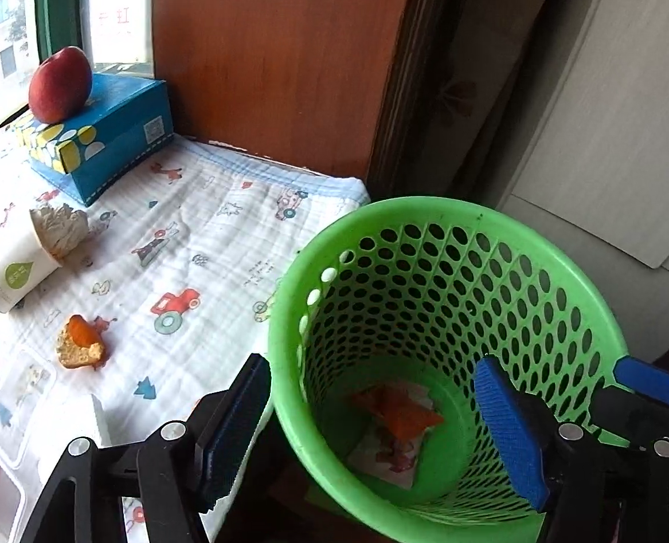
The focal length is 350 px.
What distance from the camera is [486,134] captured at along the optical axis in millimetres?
677

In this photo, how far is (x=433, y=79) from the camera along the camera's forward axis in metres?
0.54

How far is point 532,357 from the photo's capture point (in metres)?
0.30

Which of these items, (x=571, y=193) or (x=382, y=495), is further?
(x=571, y=193)

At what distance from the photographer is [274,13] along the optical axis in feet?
0.87

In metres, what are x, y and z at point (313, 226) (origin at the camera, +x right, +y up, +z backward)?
(-0.020, 0.041, -0.320)

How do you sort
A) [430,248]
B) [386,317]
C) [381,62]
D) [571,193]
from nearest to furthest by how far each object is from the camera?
1. [381,62]
2. [430,248]
3. [386,317]
4. [571,193]

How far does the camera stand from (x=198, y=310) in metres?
0.26

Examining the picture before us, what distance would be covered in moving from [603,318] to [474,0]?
506mm

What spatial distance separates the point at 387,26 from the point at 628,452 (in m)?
0.32

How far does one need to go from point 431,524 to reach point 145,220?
13.49 inches

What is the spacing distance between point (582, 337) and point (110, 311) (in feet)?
1.31

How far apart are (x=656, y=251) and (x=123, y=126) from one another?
85.9 centimetres

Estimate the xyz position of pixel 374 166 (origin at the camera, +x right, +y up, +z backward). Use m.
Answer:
(0.040, 0.110, -0.358)

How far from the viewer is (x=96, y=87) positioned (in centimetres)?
34.2

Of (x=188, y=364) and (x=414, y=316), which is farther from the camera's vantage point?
(x=414, y=316)

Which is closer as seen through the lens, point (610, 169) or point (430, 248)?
point (430, 248)

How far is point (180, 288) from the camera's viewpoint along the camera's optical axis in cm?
26.8

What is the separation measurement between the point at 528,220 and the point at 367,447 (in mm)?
472

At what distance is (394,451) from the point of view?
1.169 ft

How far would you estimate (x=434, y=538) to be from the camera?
126 mm

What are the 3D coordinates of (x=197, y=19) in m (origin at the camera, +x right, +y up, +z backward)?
(-0.156, 0.267, -0.288)

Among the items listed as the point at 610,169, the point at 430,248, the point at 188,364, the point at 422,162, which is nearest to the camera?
the point at 188,364
